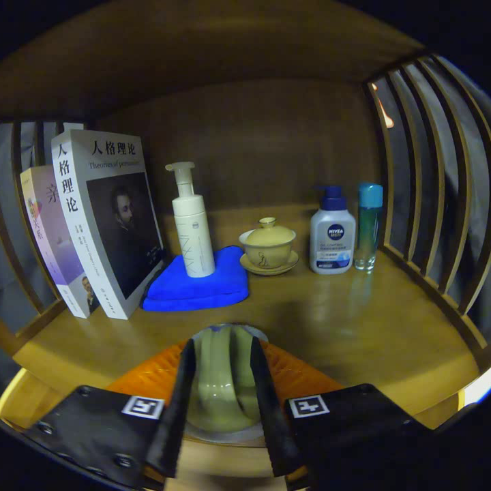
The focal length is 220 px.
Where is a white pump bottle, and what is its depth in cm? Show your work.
Position in the image: (192, 226)
Endpoints: (174, 222), (207, 216)
Size in the image = sqrt((207 - 174)**2 + (222 - 216)**2) = 34 px
Real size ~ 4.3 cm
Depth = focal length * real size / size in the image = 220 * 4.3 / 34 = 27.8 cm
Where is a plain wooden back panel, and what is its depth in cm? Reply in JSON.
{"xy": [256, 144], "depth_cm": 31.4}
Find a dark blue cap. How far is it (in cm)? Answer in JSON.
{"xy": [333, 204], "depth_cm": 24.7}
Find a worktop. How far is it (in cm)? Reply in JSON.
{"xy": [350, 327], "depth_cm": 18.9}
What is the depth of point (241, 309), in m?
0.251
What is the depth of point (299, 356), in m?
0.171
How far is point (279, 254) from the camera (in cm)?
29.0
